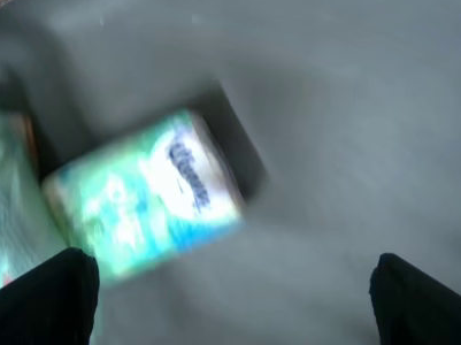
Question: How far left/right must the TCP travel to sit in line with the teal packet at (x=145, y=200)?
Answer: 1.3 in to the left, approximately.

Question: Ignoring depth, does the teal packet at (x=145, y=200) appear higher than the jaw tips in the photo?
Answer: Yes.

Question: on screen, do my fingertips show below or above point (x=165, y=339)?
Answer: The fingertips appear above point (x=165, y=339) in the shot.

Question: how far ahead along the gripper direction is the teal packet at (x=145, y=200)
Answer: 2.1 in in the pointing direction.

